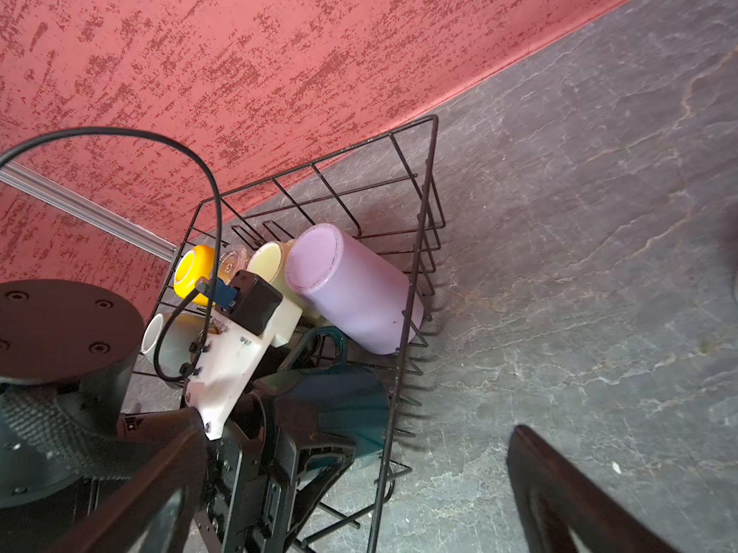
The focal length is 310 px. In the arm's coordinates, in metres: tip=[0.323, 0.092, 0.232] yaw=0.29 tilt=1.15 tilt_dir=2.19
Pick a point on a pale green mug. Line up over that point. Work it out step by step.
Pale green mug: at (266, 261)
Going straight down, the gripper lands at: (514, 475)
Gap right in the image ≈ -0.169 m
Gap up in the image ≈ 0.178 m
Image right, in the arm's axes = (cos(yaw), sin(yaw)) = (cos(0.29), sin(0.29)) = (0.958, 0.286)
Image up, in the arm's axes = (-sin(yaw), cos(yaw)) = (-0.286, 0.958)
Move = gap right × image right + gap up × image up = -0.169 × (0.958, 0.286) + 0.178 × (-0.286, 0.958) = (-0.213, 0.122) m
Goal = tip + move = (0.323, 0.092) + (-0.213, 0.122) = (0.110, 0.214) m
Length of the move = √((-0.213)² + 0.122²) = 0.245 m
Already lined up (within 0.02 m)? 0.245 ≥ 0.02, so no
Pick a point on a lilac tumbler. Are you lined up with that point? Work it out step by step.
Lilac tumbler: at (349, 287)
Going straight down, the gripper lands at: (514, 475)
Gap right in the image ≈ -0.061 m
Gap up in the image ≈ 0.113 m
Image right, in the arm's axes = (cos(yaw), sin(yaw)) = (cos(0.29), sin(0.29)) = (0.958, 0.286)
Image up, in the arm's axes = (-sin(yaw), cos(yaw)) = (-0.286, 0.958)
Move = gap right × image right + gap up × image up = -0.061 × (0.958, 0.286) + 0.113 × (-0.286, 0.958) = (-0.091, 0.091) m
Goal = tip + move = (0.323, 0.092) + (-0.091, 0.091) = (0.232, 0.183) m
Length of the move = √((-0.091)² + 0.091²) = 0.129 m
Lined up (within 0.02 m)? 0.129 ≥ 0.02, so no
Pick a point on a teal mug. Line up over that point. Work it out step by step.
Teal mug: at (345, 397)
Going straight down, the gripper lands at: (514, 475)
Gap right in the image ≈ -0.083 m
Gap up in the image ≈ 0.044 m
Image right, in the arm's axes = (cos(yaw), sin(yaw)) = (cos(0.29), sin(0.29)) = (0.958, 0.286)
Image up, in the arm's axes = (-sin(yaw), cos(yaw)) = (-0.286, 0.958)
Move = gap right × image right + gap up × image up = -0.083 × (0.958, 0.286) + 0.044 × (-0.286, 0.958) = (-0.092, 0.018) m
Goal = tip + move = (0.323, 0.092) + (-0.092, 0.018) = (0.231, 0.110) m
Length of the move = √((-0.092)² + 0.018²) = 0.094 m
Already lined up (within 0.02 m)? 0.094 ≥ 0.02, so no
